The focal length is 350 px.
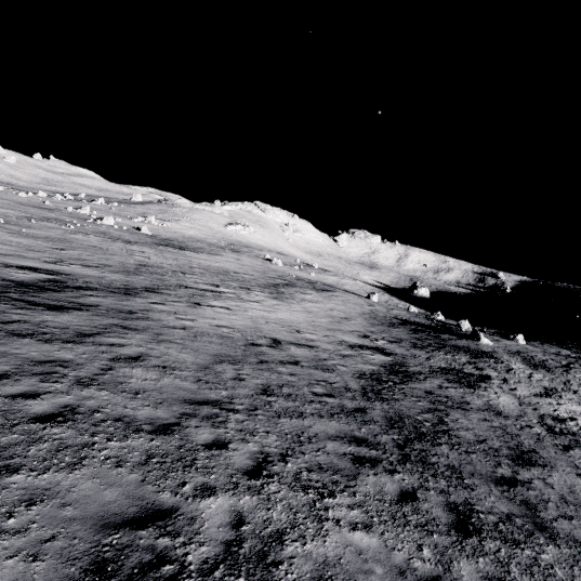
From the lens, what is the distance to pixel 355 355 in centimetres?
1883

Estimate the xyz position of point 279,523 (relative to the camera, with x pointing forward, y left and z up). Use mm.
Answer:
(5687, 197, -3710)

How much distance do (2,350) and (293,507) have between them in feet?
26.7

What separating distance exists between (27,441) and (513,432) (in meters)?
15.5

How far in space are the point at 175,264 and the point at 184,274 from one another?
4403 mm

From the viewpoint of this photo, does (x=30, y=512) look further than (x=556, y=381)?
No

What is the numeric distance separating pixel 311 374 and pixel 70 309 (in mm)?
9801

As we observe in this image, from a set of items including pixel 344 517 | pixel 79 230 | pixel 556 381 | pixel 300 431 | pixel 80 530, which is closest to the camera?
pixel 80 530

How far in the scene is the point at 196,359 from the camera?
39.2 ft

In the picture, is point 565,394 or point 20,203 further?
point 20,203

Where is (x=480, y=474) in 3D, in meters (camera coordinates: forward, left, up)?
(9.54, -4.91, -4.77)

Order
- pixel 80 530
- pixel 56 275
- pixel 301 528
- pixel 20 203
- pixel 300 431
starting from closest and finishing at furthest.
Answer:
pixel 80 530
pixel 301 528
pixel 300 431
pixel 56 275
pixel 20 203

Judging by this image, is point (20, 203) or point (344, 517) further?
point (20, 203)

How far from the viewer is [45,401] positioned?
6.97 meters

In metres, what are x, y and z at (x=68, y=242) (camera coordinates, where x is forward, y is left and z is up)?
(29.18, 19.62, 4.20)

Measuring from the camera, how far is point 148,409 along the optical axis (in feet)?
25.9

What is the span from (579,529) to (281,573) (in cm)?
740

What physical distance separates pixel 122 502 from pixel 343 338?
1822cm

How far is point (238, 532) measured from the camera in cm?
524

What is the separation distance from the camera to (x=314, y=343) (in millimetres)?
18870

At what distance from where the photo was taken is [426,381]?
58.3 ft

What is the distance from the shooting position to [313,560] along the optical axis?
16.9 feet

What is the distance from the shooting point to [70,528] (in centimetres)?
443
